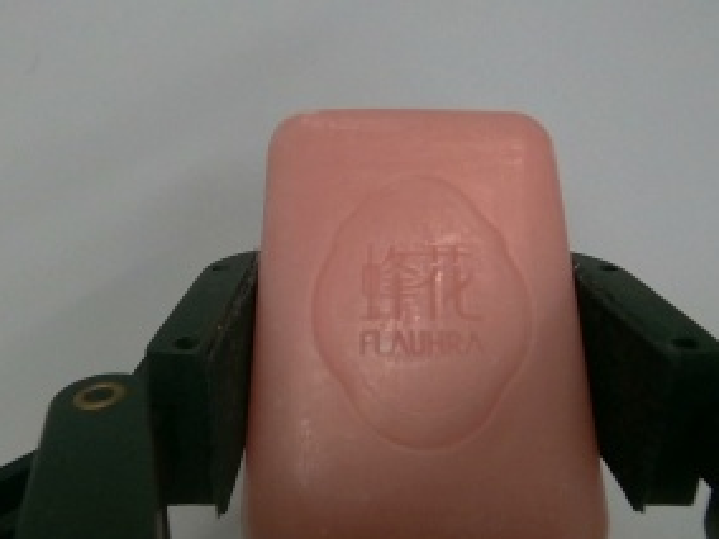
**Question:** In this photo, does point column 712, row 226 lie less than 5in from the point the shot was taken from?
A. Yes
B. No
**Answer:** B.

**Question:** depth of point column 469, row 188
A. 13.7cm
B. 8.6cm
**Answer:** B.

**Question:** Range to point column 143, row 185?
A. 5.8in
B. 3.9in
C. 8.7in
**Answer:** A.

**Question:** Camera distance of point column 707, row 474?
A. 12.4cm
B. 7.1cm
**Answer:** B.

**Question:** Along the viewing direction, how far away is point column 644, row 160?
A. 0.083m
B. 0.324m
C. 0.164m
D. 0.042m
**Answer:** C.

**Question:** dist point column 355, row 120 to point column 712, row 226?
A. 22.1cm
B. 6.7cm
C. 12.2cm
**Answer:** C.

